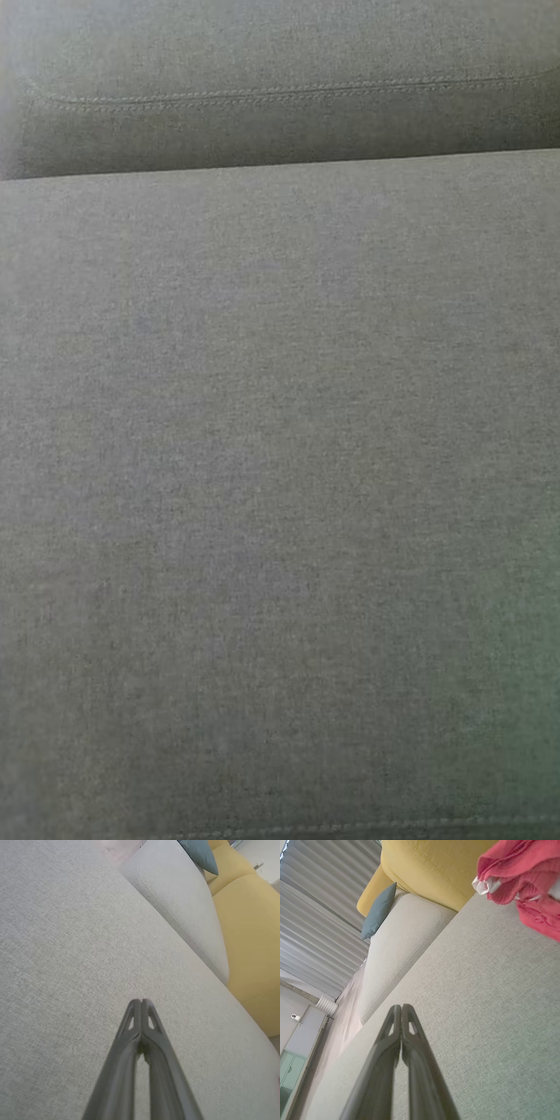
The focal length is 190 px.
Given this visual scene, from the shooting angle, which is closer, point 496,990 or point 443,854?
point 496,990

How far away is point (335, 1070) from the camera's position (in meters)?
0.51

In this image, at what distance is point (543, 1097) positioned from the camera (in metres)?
0.14

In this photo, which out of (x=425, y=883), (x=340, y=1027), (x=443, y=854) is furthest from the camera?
(x=340, y=1027)

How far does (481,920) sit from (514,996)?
16.8 cm

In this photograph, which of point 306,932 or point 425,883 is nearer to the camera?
point 425,883

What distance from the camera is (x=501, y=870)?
18.4cm

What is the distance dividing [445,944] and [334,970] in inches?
160.24

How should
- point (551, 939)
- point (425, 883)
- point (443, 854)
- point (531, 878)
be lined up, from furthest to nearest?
point (425, 883), point (443, 854), point (551, 939), point (531, 878)

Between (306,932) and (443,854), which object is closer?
(443,854)

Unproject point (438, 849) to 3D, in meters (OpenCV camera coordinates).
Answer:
(0.044, -0.316, 0.492)

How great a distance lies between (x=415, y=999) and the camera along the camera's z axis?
1.145 ft

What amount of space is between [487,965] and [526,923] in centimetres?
6.3

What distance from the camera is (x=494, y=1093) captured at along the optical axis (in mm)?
163

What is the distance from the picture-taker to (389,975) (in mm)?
705

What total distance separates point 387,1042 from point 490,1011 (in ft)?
0.53

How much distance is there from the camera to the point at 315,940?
3641 mm

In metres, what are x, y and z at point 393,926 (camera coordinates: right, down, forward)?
(-0.148, -0.294, 1.078)

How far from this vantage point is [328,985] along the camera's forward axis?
4.10 meters

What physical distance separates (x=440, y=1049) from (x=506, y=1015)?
8.7cm

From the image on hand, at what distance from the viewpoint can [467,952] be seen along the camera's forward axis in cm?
30.3

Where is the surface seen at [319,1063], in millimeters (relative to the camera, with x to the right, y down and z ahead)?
(-1328, 1098, 2325)

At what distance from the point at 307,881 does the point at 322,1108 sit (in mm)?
3856
